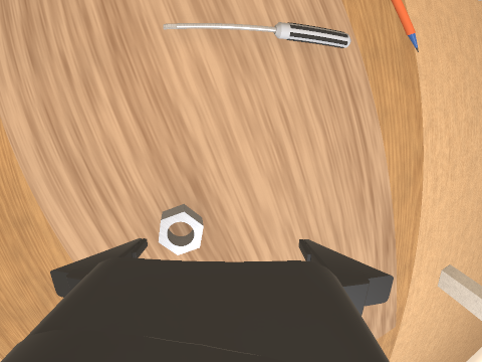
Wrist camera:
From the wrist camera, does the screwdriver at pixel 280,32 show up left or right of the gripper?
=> Right
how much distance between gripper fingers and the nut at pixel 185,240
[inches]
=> 3.2 inches
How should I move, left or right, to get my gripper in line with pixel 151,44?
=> Left
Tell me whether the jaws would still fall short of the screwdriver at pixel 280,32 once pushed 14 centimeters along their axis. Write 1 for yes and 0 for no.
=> 0
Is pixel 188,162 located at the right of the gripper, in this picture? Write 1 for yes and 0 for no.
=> 0
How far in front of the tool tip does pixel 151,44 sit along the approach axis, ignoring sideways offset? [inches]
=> 2.3 inches
